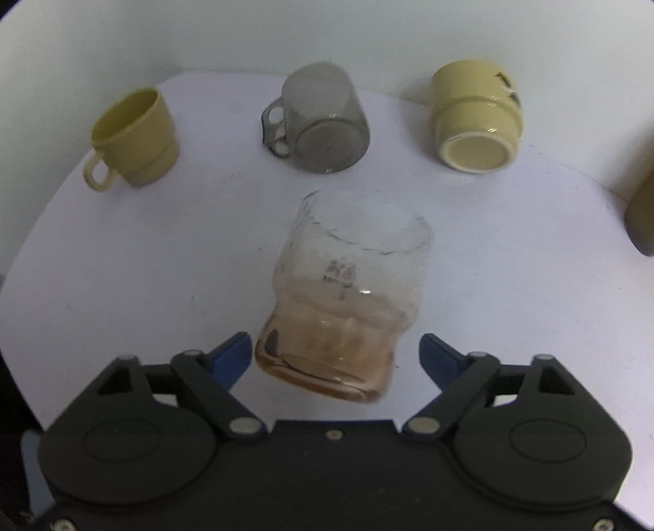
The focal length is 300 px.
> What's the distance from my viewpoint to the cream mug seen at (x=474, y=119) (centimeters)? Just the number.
19.7
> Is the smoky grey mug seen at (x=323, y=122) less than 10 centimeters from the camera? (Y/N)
N
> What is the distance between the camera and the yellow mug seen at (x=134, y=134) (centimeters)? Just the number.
21.3
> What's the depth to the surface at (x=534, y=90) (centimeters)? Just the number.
22.5
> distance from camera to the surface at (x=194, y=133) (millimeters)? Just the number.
318
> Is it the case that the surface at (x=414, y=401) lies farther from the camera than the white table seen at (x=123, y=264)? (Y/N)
N
